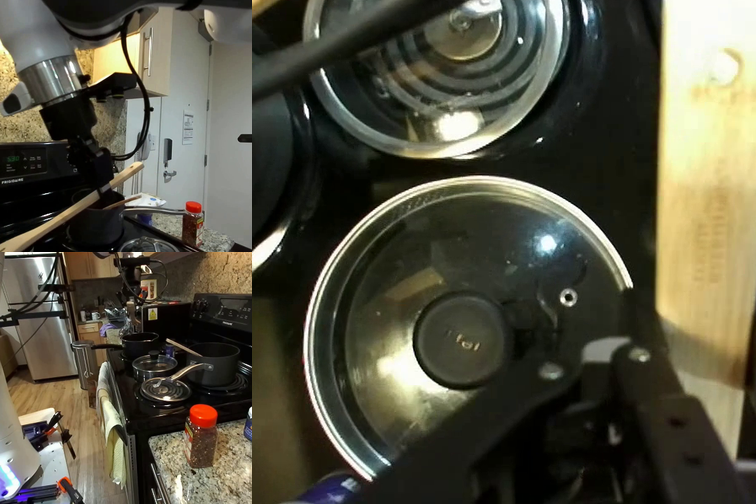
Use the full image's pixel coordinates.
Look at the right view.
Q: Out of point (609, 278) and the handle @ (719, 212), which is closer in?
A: handle @ (719, 212)
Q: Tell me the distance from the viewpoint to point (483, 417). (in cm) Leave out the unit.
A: 10.7
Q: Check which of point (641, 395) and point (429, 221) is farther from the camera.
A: point (429, 221)
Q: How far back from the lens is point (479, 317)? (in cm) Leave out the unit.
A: 33.1
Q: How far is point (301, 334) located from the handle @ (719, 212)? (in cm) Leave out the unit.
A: 35.2
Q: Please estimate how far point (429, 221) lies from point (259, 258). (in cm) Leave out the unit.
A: 11.4
